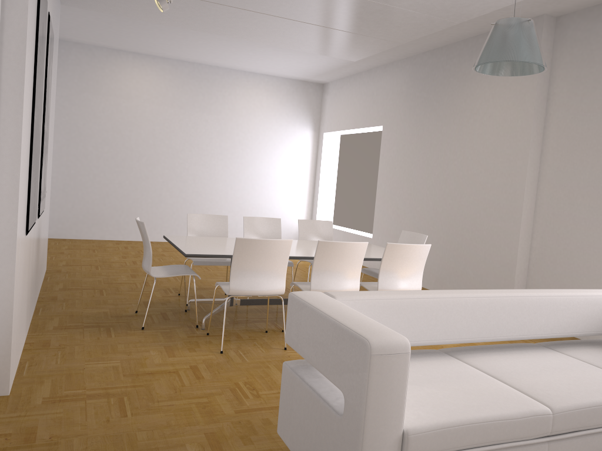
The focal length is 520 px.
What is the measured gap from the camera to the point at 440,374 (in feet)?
8.25

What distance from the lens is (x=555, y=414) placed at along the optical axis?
224 cm

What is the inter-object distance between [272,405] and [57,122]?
7796 millimetres

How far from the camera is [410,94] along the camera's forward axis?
8.18 m

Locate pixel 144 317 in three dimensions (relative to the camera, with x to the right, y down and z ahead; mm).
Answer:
(-1472, 967, 4896)

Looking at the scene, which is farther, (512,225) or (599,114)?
(512,225)

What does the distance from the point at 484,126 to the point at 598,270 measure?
2269mm

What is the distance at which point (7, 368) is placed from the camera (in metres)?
3.05

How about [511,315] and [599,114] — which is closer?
[511,315]

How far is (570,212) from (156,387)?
4606 millimetres

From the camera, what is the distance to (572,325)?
10.3 feet

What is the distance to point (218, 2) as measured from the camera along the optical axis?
5.86m

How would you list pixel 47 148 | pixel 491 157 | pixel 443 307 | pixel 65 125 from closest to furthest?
pixel 443 307 → pixel 47 148 → pixel 491 157 → pixel 65 125

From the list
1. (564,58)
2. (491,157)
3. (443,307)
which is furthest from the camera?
(491,157)

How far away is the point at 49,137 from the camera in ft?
18.5

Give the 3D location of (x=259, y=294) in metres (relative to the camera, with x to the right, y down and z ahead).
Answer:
(-0.33, 0.64, 4.18)

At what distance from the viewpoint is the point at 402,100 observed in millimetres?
8366

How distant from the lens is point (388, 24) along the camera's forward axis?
20.2 feet

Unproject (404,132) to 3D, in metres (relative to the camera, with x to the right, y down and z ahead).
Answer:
(1.64, -1.30, 8.26)

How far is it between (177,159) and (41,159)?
5.59m

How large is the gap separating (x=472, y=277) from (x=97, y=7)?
19.1 ft

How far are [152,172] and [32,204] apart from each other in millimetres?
6344

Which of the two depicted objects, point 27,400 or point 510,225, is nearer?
point 27,400
